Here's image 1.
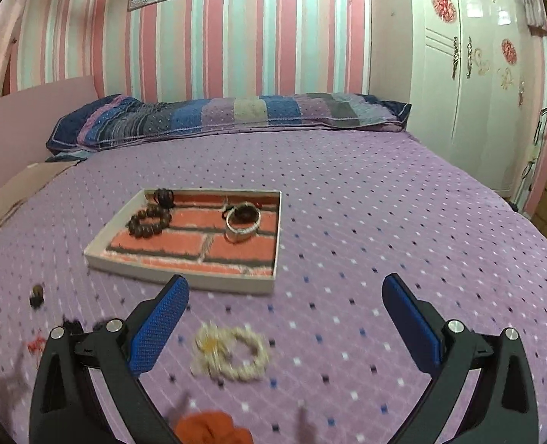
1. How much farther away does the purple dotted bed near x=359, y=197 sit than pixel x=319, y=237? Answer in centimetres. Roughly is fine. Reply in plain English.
by 11 cm
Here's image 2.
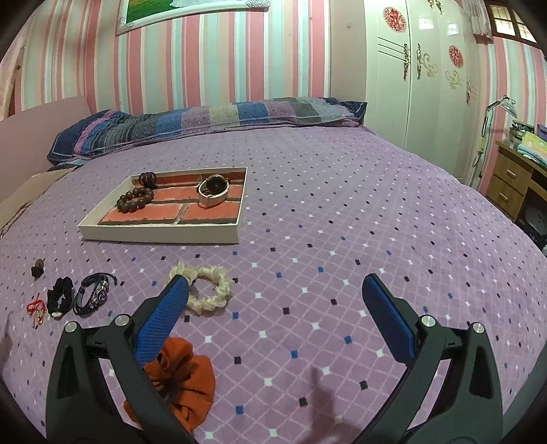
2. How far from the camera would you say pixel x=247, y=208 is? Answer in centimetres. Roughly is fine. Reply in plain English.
Close to 40 cm.
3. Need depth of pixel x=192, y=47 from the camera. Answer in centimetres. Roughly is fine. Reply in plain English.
Close to 123 cm.
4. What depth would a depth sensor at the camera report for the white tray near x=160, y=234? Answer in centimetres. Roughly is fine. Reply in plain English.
Its depth is about 29 cm.
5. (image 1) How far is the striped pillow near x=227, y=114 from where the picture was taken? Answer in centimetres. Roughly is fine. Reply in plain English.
The depth is 106 cm.
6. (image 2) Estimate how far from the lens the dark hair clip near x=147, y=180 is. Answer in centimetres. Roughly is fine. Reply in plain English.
Depth: 45 cm.
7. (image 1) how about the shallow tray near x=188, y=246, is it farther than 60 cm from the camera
Nope
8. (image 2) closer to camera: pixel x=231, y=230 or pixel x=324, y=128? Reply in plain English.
Closer: pixel x=231, y=230
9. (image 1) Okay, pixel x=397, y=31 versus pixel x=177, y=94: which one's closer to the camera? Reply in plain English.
Pixel x=397, y=31 is closer.
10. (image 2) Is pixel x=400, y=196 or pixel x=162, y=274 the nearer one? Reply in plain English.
That would be pixel x=162, y=274.
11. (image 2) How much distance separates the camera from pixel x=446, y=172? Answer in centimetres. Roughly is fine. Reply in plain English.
It's about 60 cm away.
